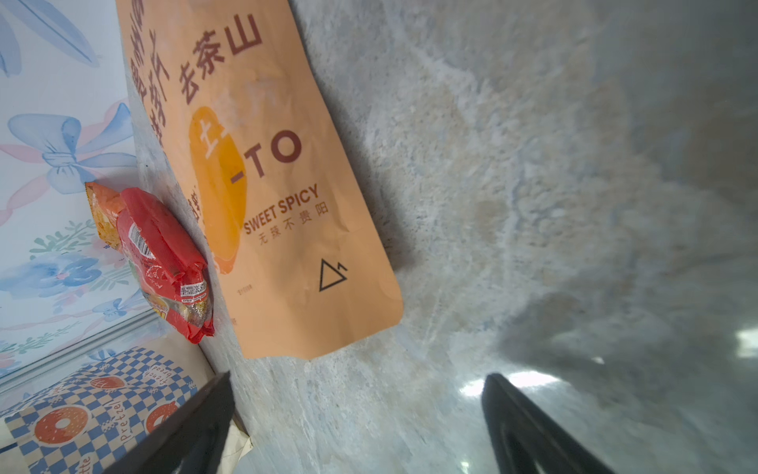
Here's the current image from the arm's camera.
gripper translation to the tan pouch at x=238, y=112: 5.3 cm to the left / 8.2 cm up / 5.9 cm forward
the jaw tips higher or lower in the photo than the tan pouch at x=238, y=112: lower
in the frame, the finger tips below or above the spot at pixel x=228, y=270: below
